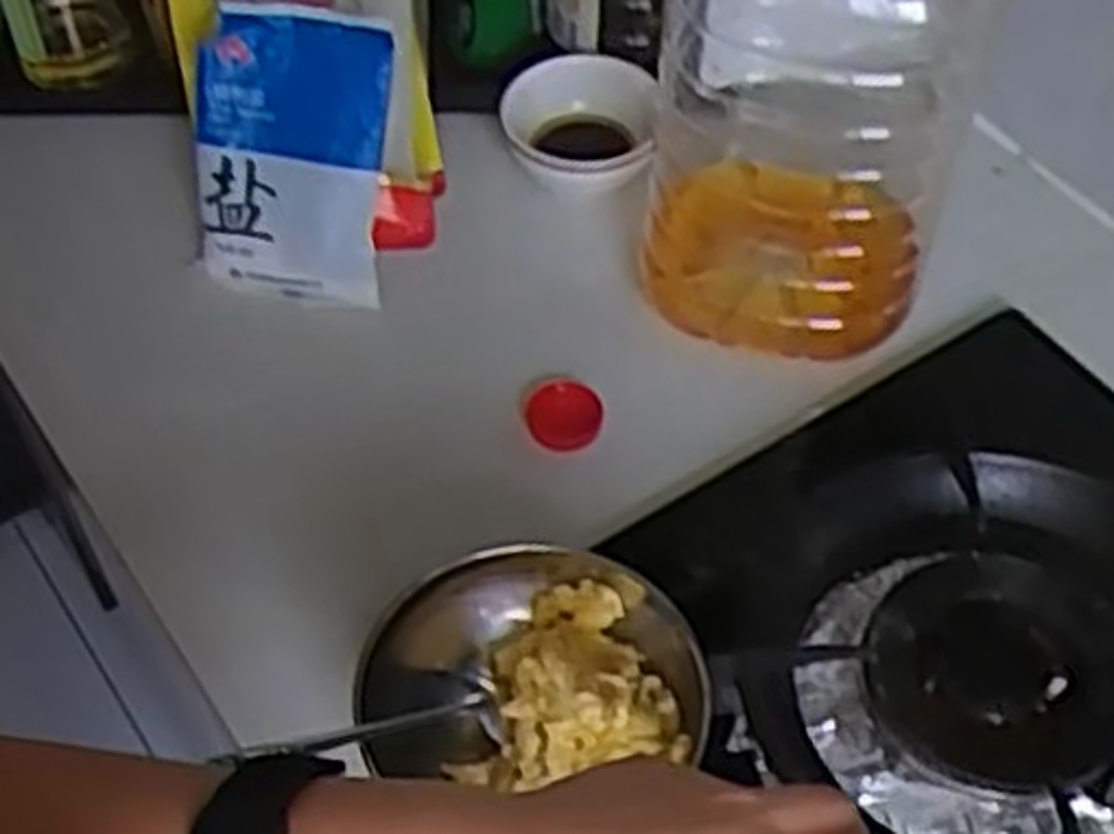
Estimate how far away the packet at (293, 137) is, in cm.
83.7
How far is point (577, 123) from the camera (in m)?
0.867
